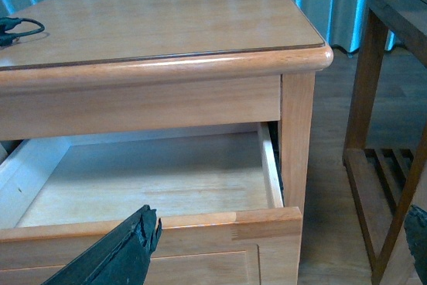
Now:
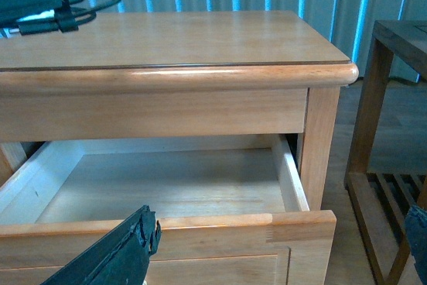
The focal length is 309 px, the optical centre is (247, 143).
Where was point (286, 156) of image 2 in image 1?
[265, 143]
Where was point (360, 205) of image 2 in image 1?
[356, 182]
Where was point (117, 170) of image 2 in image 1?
[102, 161]
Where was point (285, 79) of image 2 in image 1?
[253, 67]
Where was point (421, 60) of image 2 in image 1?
[410, 34]
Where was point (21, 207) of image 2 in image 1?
[3, 205]
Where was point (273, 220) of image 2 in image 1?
[236, 219]
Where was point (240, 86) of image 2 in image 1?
[208, 76]
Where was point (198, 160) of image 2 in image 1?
[183, 148]
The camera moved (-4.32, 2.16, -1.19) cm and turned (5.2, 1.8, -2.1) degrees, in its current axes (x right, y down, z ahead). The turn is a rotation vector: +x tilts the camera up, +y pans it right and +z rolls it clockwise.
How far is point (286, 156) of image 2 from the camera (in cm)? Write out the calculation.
In image 1: (265, 143)
Lens distortion: small
With the camera's turn undone = (265, 143) rotated by (-5.2, -1.8, 2.1) degrees = (255, 172)
Parallax in x = 255 - 286 = -31 px
Pixels from centre = 255 - 247 = 8 px
Depth = (focal length × move right - pixels from centre × move ahead) / parallax = (309 × (-4.32) - 8 × (-1.19)) / (-31) = (-1334.88 - (-9.52)) / (-31) = -1325.36 / (-31) = 42.8 cm
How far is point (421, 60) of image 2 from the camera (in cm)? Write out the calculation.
In image 1: (410, 34)
Lens distortion: small
With the camera's turn undone = (410, 34) rotated by (-5.2, -1.8, 2.1) degrees = (397, 72)
Parallax in x = 397 - 421 = -24 px
Pixels from centre = 397 - 247 = 150 px
Depth = (focal length × move right - pixels from centre × move ahead) / parallax = (309 × (-4.32) - 150 × (-1.19)) / (-24) = (-1334.88 - (-178.5)) / (-24) = -1156.38 / (-24) = 48.2 cm
